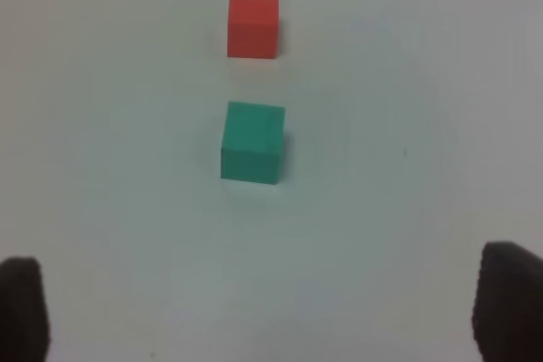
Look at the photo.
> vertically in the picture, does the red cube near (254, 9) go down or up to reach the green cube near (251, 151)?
down
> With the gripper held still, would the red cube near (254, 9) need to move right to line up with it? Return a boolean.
false
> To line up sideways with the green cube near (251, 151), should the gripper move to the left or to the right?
right
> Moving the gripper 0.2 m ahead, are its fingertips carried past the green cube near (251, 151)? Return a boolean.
false
